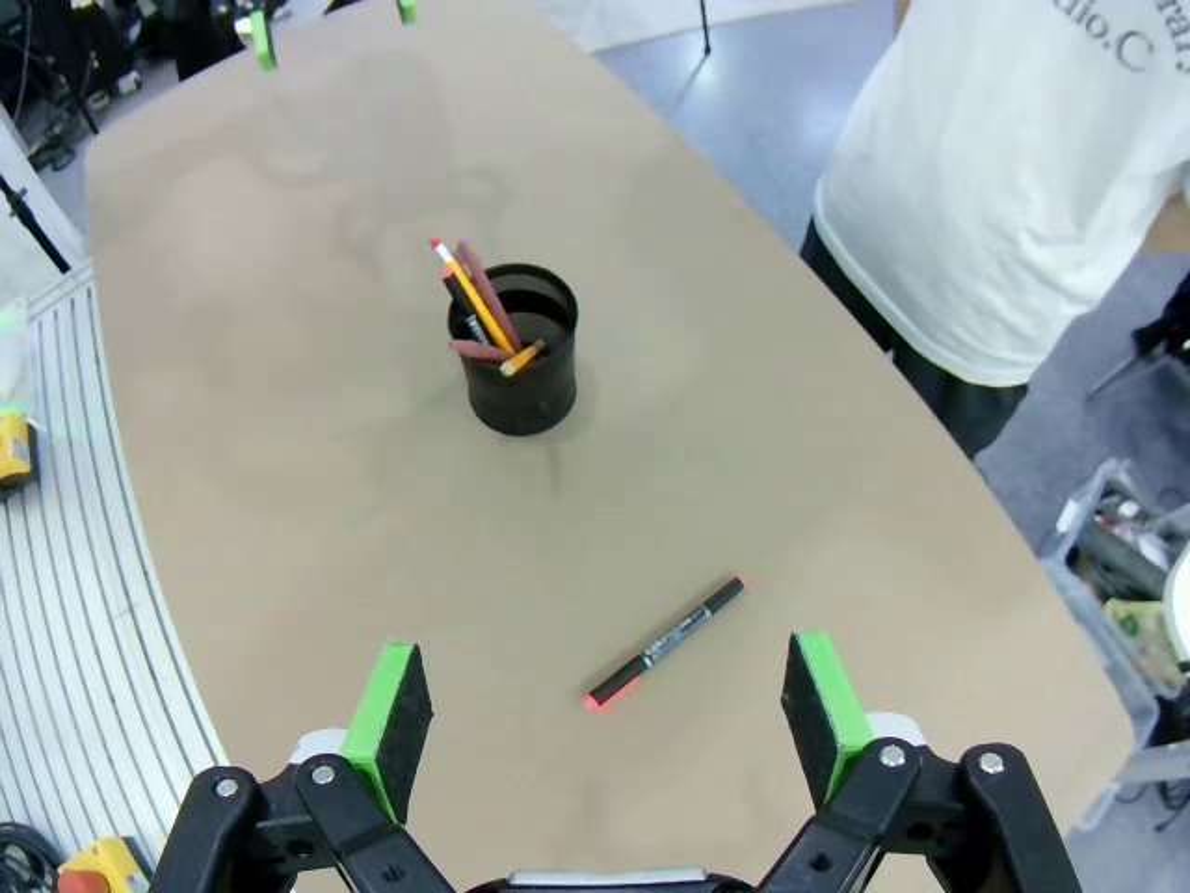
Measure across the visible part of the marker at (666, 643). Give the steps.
True size ≈ 13.4 cm
Edges: (588, 708), (743, 581)
Size in pixels = sqrt((743 - 588)^2 + (708 - 581)^2) = 200 px
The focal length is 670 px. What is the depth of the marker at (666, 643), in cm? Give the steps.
Distance = focal length * true size / size in pixels = 670 * 13.4 / 200 = 44.9 cm
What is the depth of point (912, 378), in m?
0.725
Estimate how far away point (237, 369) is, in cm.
50.8
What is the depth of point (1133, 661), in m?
1.187
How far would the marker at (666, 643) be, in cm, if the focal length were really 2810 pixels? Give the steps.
Distance = focal length * true size / size in pixels = 2810 * 13.4 / 200 = 188.3 cm
